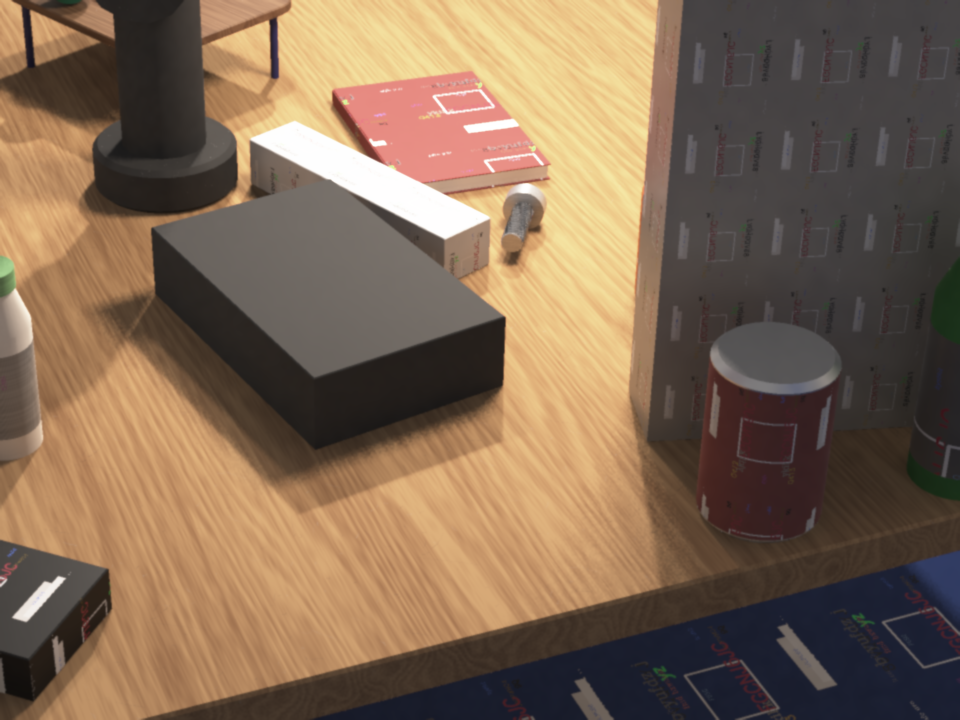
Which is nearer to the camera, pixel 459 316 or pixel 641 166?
pixel 459 316

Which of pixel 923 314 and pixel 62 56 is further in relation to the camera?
pixel 62 56

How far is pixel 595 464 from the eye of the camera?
1293 millimetres

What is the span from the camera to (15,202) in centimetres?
155.7

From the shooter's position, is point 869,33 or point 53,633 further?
point 869,33

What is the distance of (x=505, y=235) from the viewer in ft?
4.891

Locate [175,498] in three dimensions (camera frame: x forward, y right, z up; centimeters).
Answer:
(125.3, -18.0, -8.2)

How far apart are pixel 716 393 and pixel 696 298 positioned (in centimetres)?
8.7

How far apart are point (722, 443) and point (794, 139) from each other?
0.179m

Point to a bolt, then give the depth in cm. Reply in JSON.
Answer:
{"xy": [521, 214], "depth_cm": 151.5}

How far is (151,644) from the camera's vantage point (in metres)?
1.141

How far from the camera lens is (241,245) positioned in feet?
4.606

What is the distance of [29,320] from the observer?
1.254 m

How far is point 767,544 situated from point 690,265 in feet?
0.555

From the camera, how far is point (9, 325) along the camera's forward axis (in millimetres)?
1238

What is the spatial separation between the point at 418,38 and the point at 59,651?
2.777 ft

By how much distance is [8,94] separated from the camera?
171.0 cm

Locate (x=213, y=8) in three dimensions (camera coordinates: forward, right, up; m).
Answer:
(1.690, -0.212, 0.280)
